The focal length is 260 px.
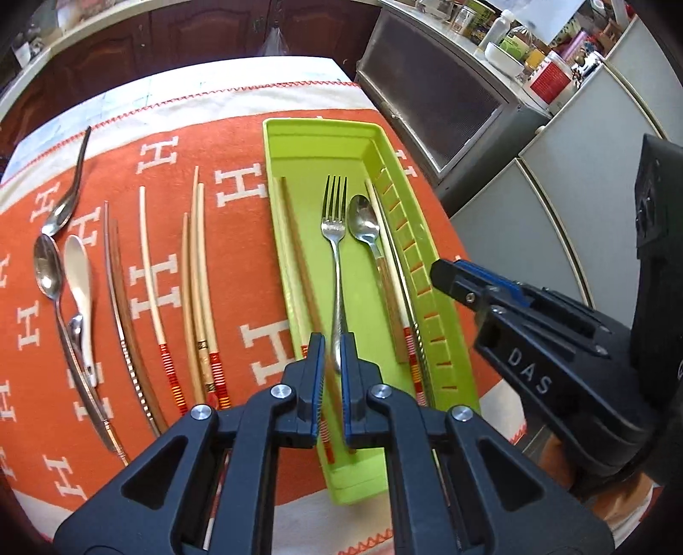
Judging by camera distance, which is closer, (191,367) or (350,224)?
(191,367)

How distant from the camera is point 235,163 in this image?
0.230 metres

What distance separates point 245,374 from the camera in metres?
0.167

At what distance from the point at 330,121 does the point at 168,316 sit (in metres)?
0.217

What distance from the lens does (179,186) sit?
0.206 m

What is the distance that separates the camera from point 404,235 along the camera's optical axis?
0.219m

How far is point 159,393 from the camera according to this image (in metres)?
0.143

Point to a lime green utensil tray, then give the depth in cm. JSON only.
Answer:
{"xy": [298, 140], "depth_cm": 22.8}

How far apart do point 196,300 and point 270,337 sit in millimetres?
61

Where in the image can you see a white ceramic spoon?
[80,290]

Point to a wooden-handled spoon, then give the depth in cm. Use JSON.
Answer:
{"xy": [363, 222], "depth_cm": 22.2}

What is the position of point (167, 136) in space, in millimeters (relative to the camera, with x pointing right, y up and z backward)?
(-185, 148, -222)

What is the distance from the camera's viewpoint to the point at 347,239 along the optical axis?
22.5 centimetres

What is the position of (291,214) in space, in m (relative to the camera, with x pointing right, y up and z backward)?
(-0.037, 0.047, -0.221)

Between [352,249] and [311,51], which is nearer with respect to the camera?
[352,249]

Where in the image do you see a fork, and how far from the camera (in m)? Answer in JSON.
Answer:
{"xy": [335, 231], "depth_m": 0.221}

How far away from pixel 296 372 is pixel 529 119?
0.640 metres

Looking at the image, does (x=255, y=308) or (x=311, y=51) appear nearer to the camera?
(x=255, y=308)

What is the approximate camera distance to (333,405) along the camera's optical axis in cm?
17.1

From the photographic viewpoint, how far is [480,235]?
1.950 feet

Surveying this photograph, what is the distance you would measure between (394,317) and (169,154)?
0.888 feet
